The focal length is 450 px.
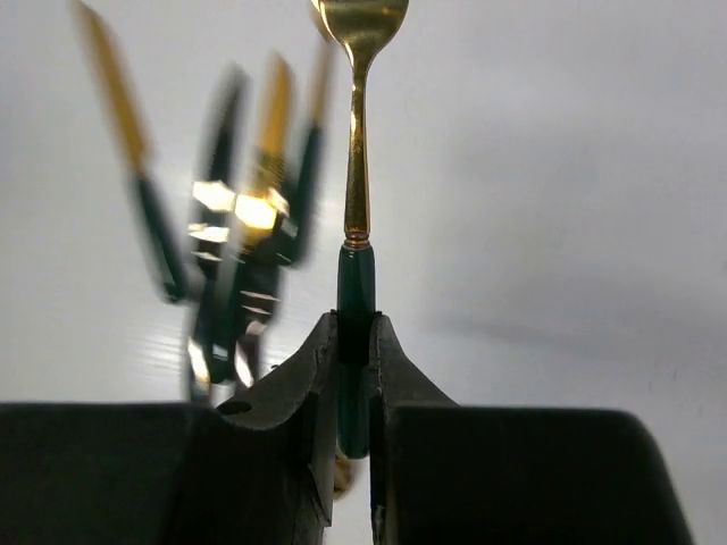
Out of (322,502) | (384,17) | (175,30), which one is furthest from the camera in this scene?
(175,30)

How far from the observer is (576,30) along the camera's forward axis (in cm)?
24.0

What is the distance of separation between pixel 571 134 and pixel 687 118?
0.196 ft

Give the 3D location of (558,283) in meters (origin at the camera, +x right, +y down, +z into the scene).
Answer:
(0.103, 0.007, 0.246)

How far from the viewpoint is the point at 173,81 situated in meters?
0.27

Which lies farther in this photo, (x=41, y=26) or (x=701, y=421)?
(x=41, y=26)

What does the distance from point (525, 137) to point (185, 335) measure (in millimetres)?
232

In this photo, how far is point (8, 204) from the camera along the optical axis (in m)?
0.29

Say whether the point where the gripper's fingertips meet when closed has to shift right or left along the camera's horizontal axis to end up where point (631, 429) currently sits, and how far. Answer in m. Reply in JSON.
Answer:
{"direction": "right", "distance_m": 0.025}

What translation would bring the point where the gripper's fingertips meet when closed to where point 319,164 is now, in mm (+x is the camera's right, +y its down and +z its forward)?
(-26, -80, 110)

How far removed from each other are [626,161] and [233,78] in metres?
0.23

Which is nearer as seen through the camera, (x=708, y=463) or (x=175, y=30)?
(x=708, y=463)

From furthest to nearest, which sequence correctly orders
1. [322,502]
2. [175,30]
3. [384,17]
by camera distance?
[175,30] > [384,17] > [322,502]

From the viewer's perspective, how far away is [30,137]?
28.2 centimetres

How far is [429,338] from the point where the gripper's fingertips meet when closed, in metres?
0.12

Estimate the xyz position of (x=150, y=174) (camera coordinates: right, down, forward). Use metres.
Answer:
(-0.137, -0.059, 0.273)

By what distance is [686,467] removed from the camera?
0.24m

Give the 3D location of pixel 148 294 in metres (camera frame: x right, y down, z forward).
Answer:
(-0.140, 0.015, 0.276)

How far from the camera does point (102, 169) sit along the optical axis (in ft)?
0.91

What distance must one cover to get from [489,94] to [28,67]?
0.942 feet

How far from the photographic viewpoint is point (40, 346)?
0.943 feet

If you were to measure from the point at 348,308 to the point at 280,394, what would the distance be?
0.05m

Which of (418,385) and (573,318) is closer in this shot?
(418,385)

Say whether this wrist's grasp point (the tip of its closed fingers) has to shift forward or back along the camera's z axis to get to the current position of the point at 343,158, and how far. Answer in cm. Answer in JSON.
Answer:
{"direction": "forward", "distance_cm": 10.8}

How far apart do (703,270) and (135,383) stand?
33.8cm

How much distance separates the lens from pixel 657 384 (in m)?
0.24

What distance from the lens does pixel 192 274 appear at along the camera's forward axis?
27.0 cm
